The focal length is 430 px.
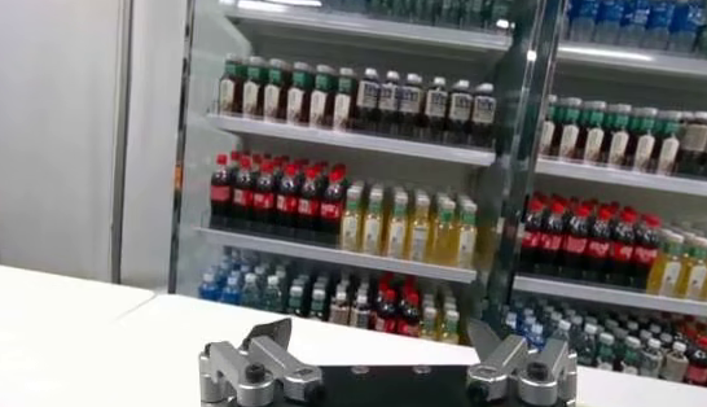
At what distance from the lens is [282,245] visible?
132.7cm

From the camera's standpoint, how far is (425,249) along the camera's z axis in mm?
1338

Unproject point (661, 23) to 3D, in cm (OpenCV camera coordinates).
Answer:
(90.8, -52.8, 126.9)

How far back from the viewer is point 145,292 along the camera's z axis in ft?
2.029

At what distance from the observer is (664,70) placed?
1.268 m

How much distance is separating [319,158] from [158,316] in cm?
111.3

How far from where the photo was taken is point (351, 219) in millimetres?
1334

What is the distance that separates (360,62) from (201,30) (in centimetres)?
56.5

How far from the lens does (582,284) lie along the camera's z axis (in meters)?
1.277

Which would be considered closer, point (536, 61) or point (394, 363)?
point (394, 363)

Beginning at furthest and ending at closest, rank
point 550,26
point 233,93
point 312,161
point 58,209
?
point 58,209
point 312,161
point 233,93
point 550,26

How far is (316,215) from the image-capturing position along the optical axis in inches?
53.10

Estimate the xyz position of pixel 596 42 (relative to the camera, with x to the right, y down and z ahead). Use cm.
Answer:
(73.3, -48.5, 129.8)

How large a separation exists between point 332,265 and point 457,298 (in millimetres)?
470

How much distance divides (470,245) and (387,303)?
0.316m

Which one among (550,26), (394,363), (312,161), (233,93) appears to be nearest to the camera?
(394,363)

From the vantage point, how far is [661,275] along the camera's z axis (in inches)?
49.98

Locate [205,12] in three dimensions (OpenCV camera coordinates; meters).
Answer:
(-0.431, -0.553, 1.265)

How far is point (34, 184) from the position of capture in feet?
6.756

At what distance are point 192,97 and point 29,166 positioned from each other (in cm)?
133.0

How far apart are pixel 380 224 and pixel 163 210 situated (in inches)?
46.94

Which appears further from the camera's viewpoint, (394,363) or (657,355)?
(657,355)

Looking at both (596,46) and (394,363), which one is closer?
(394,363)
